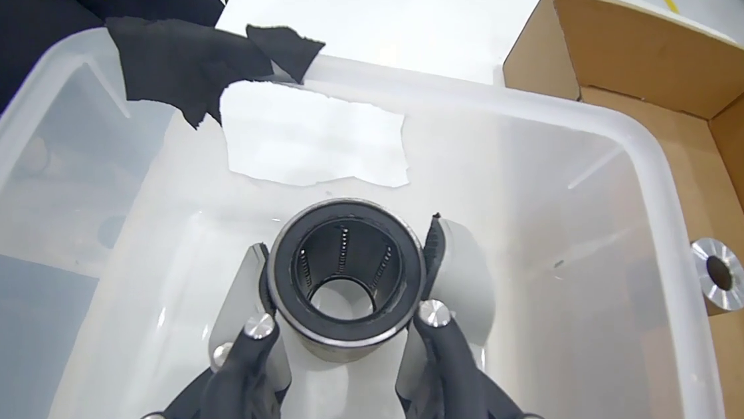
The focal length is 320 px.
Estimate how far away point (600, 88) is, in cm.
24.9
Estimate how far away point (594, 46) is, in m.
0.220
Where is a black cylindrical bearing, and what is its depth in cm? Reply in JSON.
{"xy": [338, 239], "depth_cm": 12.4}
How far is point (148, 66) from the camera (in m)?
0.100
